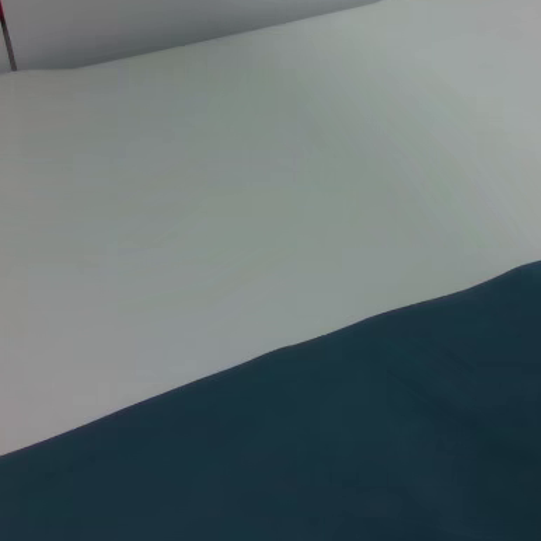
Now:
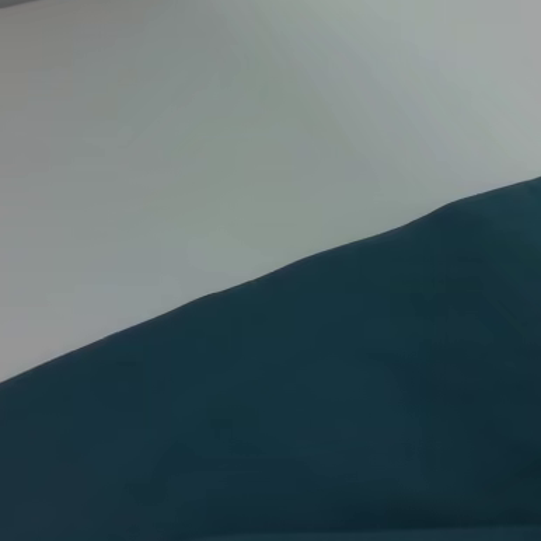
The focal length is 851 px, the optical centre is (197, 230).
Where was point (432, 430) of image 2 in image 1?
[503, 491]
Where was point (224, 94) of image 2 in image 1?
[292, 154]
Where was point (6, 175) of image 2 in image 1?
[84, 227]
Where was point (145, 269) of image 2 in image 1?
[218, 322]
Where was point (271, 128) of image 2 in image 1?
[338, 188]
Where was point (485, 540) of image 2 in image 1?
out of view
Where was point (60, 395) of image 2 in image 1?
[140, 441]
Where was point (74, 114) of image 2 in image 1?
[148, 170]
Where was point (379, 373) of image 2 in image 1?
[449, 432]
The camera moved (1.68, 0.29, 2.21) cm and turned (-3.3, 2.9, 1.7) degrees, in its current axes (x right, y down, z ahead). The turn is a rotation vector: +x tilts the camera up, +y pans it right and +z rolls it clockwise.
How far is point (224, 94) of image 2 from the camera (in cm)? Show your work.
Same point in image 1: (292, 154)
Lens distortion: small
With the camera's turn undone = (292, 154) rotated by (3.3, -2.9, -1.7) degrees = (246, 103)
Shift in x = 246 - 224 = 22 px
Pixels from centre = 246 - 197 = 49 px
Depth = (focal length * move right - pixels from centre * move ahead) / shift = (851 * 1.68 - 49 * 2.21) / 22 = (1429.68 - 108.29) / 22 = 1321.39 / 22 = 60.1 cm
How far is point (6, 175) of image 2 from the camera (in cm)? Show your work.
Same point in image 1: (84, 227)
Lens distortion: small
With the camera's turn undone = (84, 227) rotated by (3.3, -2.9, -1.7) degrees = (39, 182)
Shift in x = 39 - 6 = 33 px
Pixels from centre = 39 - 197 = -158 px
Depth = (focal length * move right - pixels from centre * move ahead) / shift = (851 * 1.68 - (-158) * 2.21) / 33 = (1429.68 - (-349.18)) / 33 = 1778.86 / 33 = 53.9 cm
